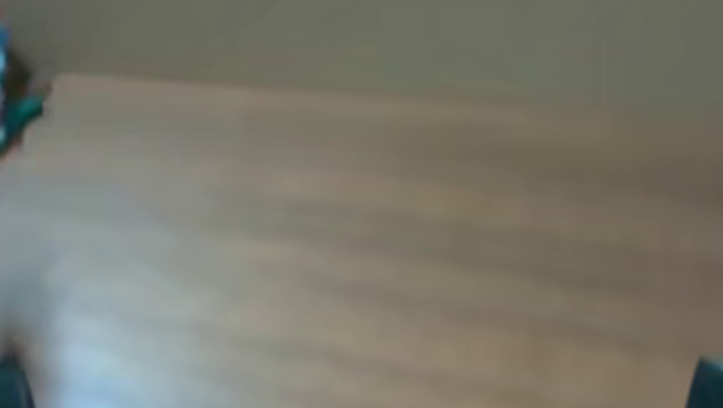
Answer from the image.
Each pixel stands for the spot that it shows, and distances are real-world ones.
1. Distance between the point at (x=339, y=9) and the point at (x=438, y=385) please
A rough figure will do.
0.38 metres
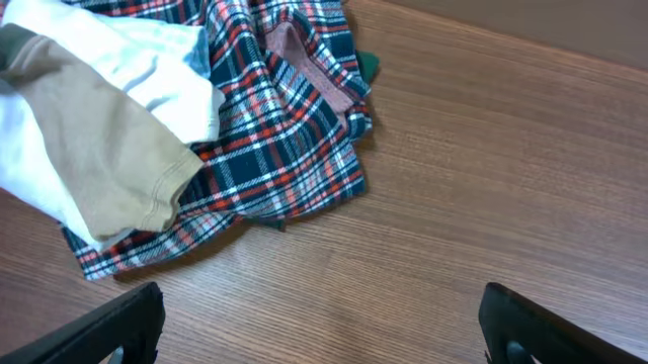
2. Distance between the point at (x=55, y=190) and the clothes @ (x=91, y=142) please
A rough figure will do.
0.04 metres
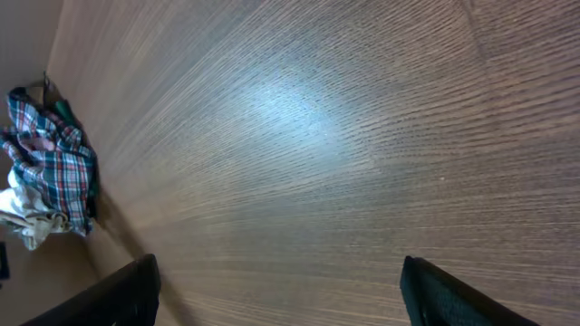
3. Distance between the clothes @ (x=22, y=222) and the point at (x=337, y=15) please
A rough figure will do.
0.69 metres
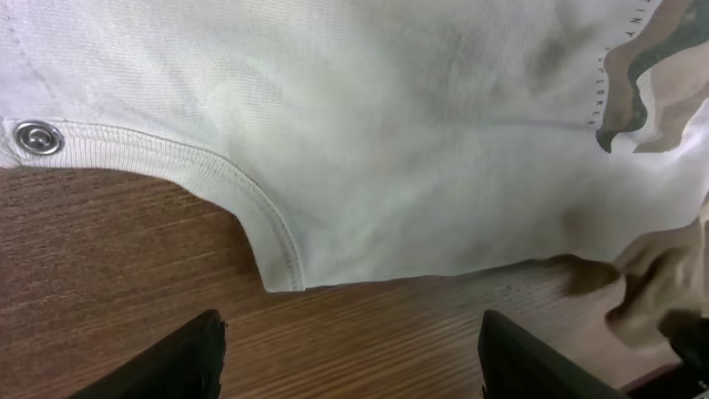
4. Distance between the hem @ (x=266, y=222) and the point at (x=572, y=232) please
A rough figure will do.
0.16 metres
